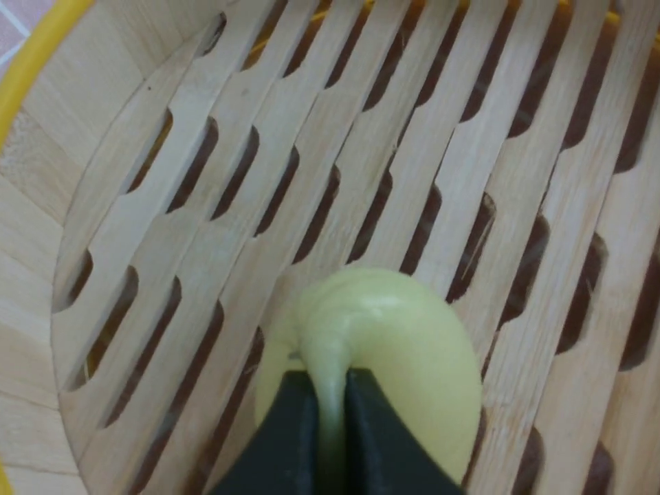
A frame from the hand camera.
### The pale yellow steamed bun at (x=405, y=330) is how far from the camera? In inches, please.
Around 5.0 in

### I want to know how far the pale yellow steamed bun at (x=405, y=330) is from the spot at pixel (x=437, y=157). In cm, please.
Around 6.9 cm

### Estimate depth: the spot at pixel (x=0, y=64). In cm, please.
Around 24.6 cm

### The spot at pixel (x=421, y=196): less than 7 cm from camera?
Nope

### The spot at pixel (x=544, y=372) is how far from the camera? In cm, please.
Around 15.3 cm

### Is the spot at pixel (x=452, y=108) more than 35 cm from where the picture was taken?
Nope

